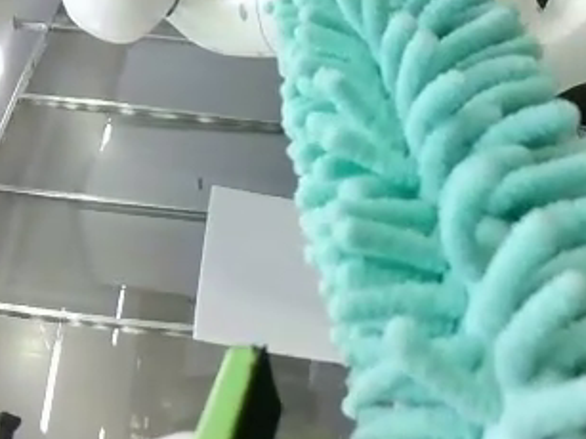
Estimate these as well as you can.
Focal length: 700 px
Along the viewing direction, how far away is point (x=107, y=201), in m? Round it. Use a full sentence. In this image, the depth of point (x=107, y=201) is roughly 3.3 metres.
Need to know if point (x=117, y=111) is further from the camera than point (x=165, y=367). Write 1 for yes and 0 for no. 1
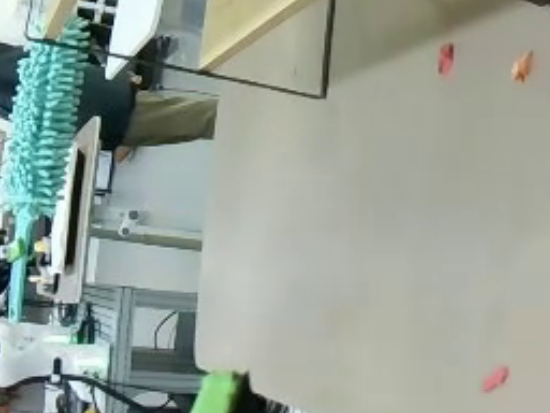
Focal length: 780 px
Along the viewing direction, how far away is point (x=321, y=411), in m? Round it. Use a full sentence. In this image, the depth of point (x=321, y=411) is roughly 0.9 metres.
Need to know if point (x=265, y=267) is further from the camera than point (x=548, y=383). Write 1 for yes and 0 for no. 1
